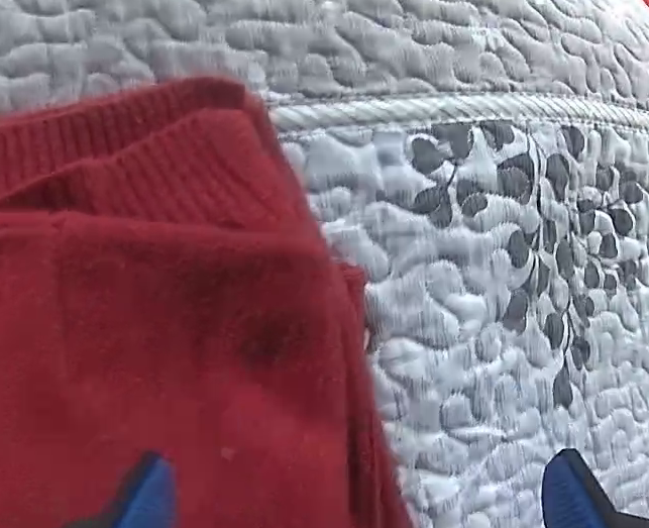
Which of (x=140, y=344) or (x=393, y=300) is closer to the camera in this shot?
(x=140, y=344)

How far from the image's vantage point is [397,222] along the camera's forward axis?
290 millimetres

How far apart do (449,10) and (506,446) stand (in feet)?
0.771

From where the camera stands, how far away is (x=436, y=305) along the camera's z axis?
0.290 metres

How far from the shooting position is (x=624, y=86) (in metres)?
0.367

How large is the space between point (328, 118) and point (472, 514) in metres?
0.206

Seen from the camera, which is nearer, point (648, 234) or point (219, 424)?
point (219, 424)

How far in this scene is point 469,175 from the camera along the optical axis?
0.301m

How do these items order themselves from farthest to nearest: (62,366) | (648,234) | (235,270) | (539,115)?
(648,234) > (539,115) > (235,270) > (62,366)

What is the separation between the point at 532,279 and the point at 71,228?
0.756ft

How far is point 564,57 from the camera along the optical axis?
13.39 inches

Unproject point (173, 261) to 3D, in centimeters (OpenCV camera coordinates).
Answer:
(-5.6, -0.1, 22.4)

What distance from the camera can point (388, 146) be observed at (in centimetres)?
29.4

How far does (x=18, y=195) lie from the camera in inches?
8.49

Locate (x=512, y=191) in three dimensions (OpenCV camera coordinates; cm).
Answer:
(9.7, -3.8, 31.0)

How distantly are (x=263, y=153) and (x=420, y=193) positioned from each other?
0.268 feet

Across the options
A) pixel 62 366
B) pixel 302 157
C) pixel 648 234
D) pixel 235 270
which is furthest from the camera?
pixel 648 234

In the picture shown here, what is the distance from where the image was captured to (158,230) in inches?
8.81

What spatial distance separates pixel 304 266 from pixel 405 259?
69mm

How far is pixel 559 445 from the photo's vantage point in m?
0.323

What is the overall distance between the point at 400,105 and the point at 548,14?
132 mm

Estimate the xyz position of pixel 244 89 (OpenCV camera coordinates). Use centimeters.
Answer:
(-3.5, -7.6, 26.2)
